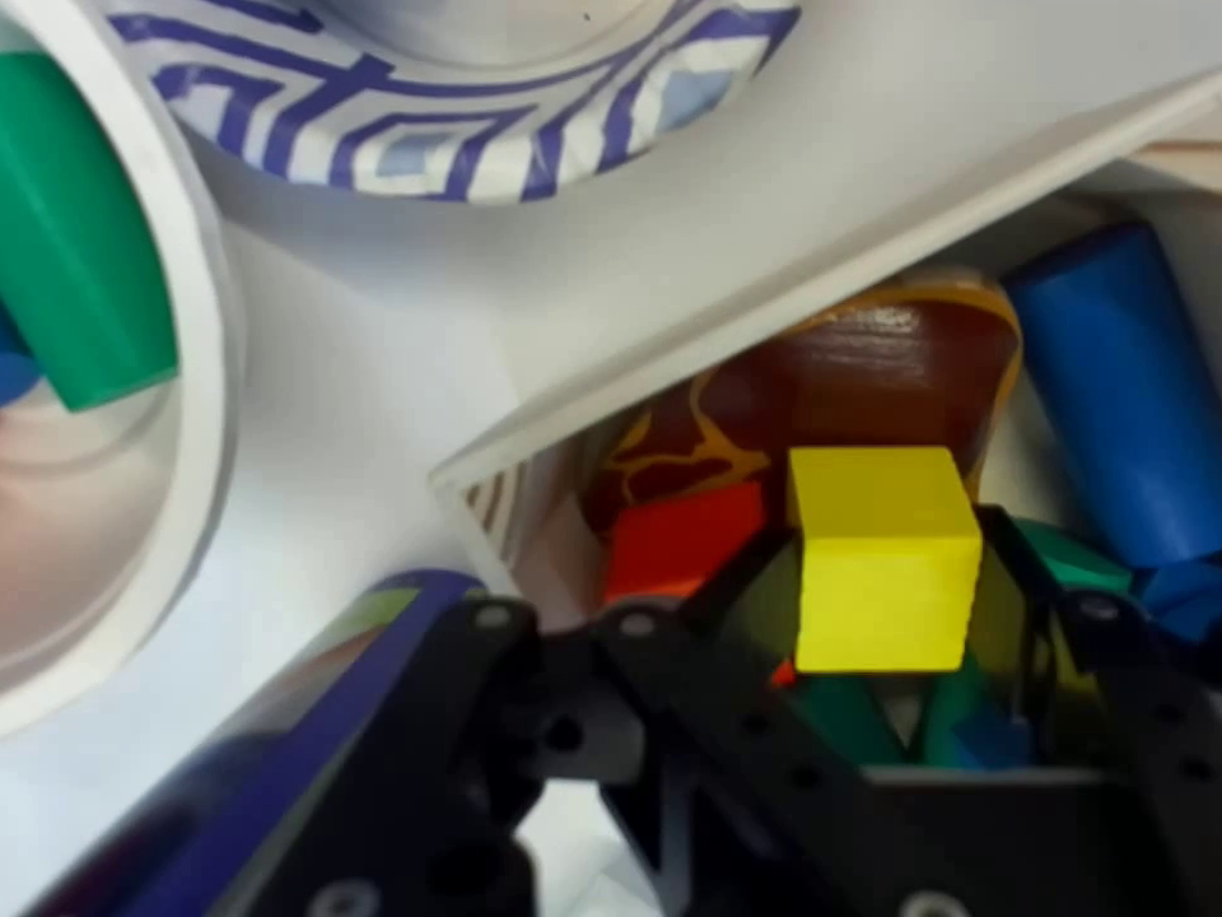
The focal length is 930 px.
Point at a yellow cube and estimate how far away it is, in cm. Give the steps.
Pixel: (887, 561)
Edge pixels: (885, 447), (888, 673)
Size in the image = √((888 - 885)² + (673 - 447)²) = 226 px
Actual size ≈ 4.0 cm
Distance = focal length × actual size / size in the image = 930 × 4.0 / 226 = 16.5 cm
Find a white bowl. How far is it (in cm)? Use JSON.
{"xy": [208, 383], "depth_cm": 14.7}
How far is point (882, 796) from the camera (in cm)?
8.3
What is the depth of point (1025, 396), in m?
0.20
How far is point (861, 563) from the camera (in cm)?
15.1
